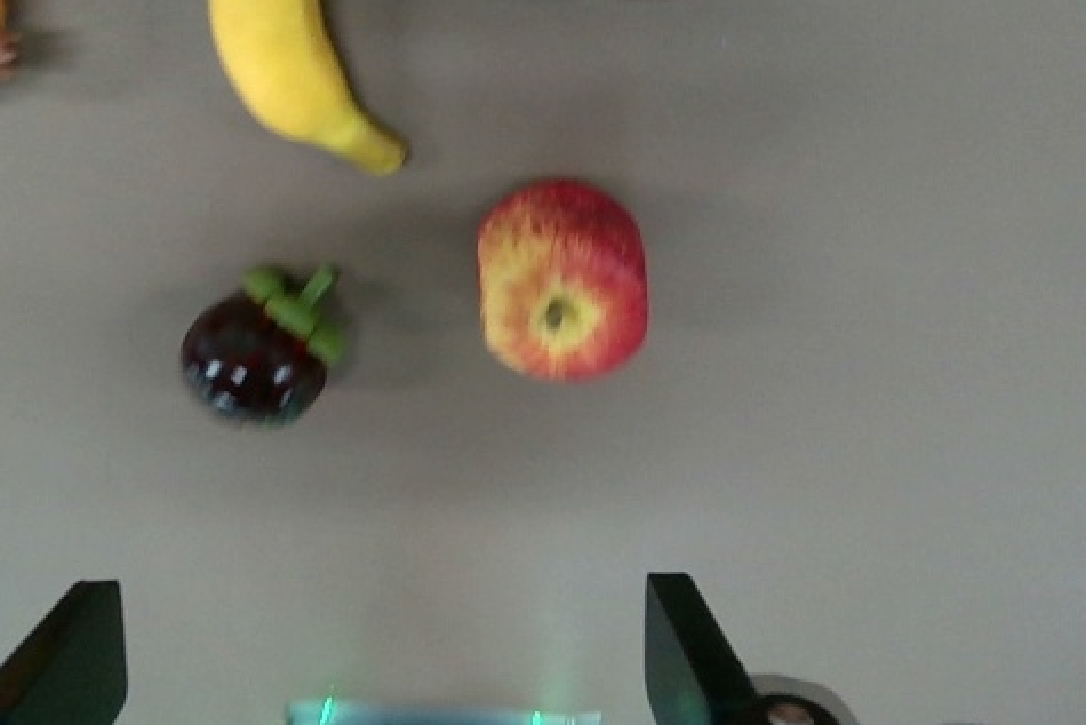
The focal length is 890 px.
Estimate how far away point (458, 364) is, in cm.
41.3
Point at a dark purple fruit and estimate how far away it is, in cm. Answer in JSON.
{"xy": [257, 353], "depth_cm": 36.1}
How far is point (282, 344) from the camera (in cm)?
36.4
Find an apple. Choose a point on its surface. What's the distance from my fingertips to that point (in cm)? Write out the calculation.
Where the fingertips would meet: pixel (390, 596), depth: about 16.4 cm
Apple: pixel (561, 280), depth: about 31.8 cm
Ahead = object depth - fingertip depth = 31.8 - 16.4 = 15.4 cm
Right of the fingertips: about 5.1 cm
Down from the fingertips: about -5.6 cm
Total distance = sqrt(ahead^2 + right^2 + down^2) = sqrt(15.4^2 + 5.1^2 + (-5.6)^2) = 17.2 cm
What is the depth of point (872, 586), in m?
0.465
